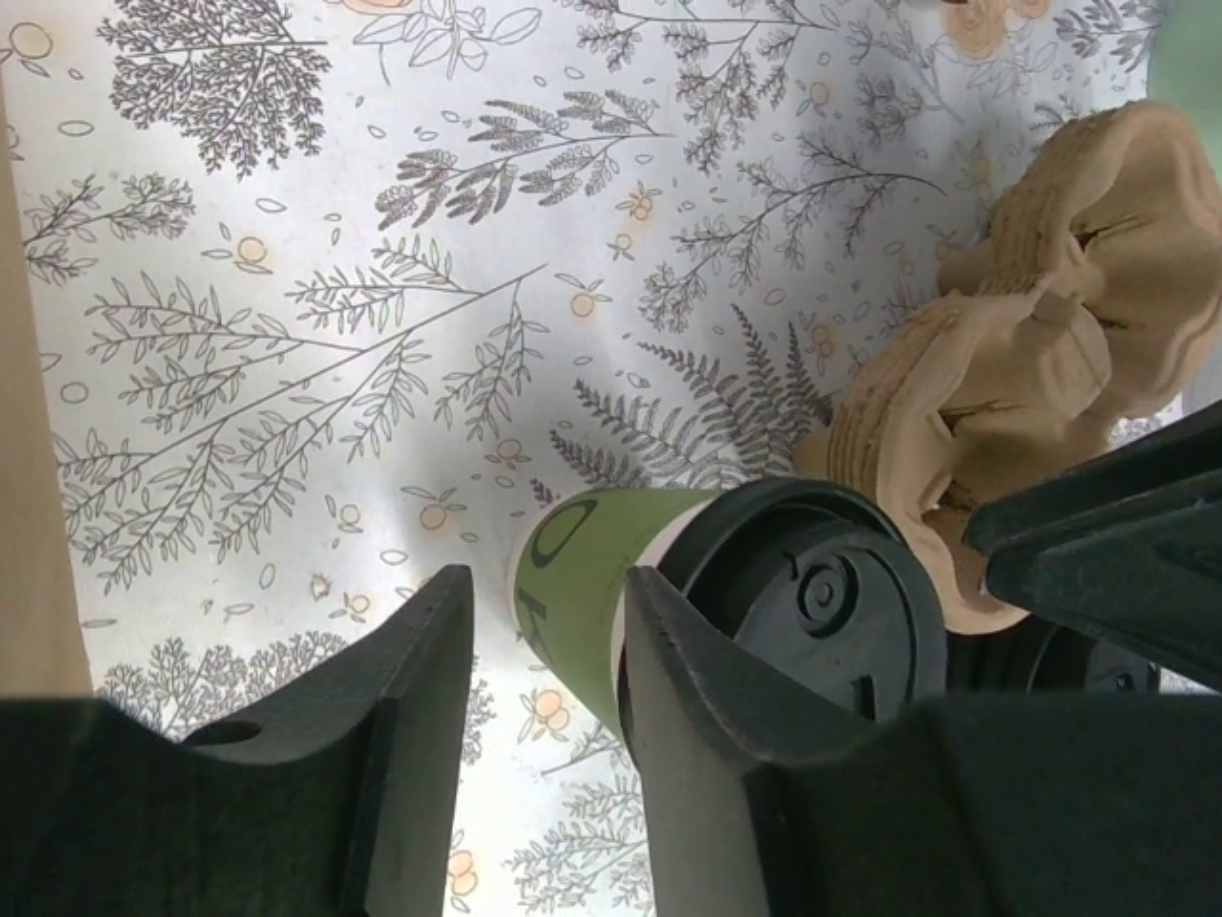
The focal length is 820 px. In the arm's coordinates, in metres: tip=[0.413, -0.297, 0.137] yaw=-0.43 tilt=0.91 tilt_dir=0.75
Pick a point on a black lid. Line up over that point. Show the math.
Black lid: at (793, 564)
Going straight down, the gripper lands at: (383, 507)
Error right in the picture ≈ 0.055 m
Error up in the picture ≈ -0.003 m
Picture right, in the arm's axes = (cos(yaw), sin(yaw)) = (cos(-0.43), sin(-0.43)) = (0.909, -0.417)
Picture up, in the arm's axes = (-sin(yaw), cos(yaw)) = (0.417, 0.909)
Move = error right · picture right + error up · picture up = 0.055 · (0.909, -0.417) + (-0.003) · (0.417, 0.909) = (0.049, -0.026) m
Goal = tip + move = (0.413, -0.297) + (0.049, -0.026) = (0.462, -0.323) m
Distance to move = √(0.049² + (-0.026)²) = 0.055 m
Lined up before the move (within 0.02 m)? 0.055 ≥ 0.02, so no
